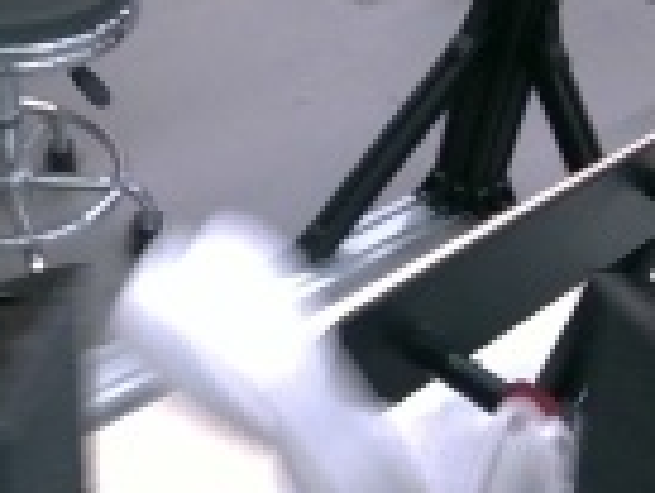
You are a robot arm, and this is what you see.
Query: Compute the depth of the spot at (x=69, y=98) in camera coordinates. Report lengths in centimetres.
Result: Roughly 157.6 cm from the viewpoint.
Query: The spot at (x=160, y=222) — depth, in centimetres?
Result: About 144.0 cm from the camera.
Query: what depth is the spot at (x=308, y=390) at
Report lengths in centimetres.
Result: Estimated at 14.8 cm.
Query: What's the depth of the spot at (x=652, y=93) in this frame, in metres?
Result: About 2.023 m from the camera.
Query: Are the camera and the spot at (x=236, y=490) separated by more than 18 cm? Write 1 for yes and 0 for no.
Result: 1
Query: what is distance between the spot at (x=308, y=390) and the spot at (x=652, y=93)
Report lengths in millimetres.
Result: It comes to 1994 mm.
